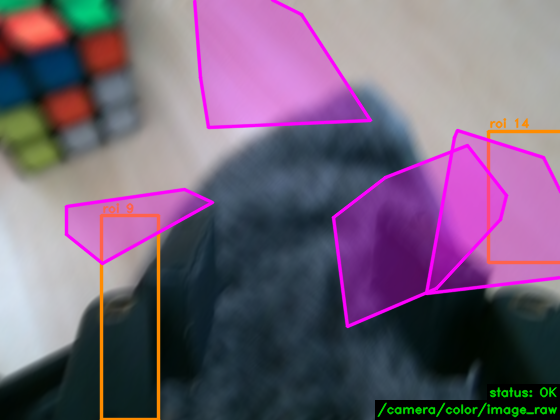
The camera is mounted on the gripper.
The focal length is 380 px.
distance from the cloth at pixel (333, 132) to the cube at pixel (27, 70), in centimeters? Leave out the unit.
13.4

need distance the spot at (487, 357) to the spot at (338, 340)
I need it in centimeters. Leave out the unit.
7.9

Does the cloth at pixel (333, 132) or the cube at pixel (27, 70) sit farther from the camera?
cloth

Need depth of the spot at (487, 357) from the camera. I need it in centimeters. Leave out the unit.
6.7

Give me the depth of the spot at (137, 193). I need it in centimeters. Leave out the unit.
16.4

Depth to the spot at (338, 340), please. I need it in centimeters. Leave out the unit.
14.1

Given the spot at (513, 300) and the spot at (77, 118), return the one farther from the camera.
spot at (77, 118)

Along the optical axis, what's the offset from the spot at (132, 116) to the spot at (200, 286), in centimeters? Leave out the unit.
-9.4

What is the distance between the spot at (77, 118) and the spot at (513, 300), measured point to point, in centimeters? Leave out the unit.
15.8

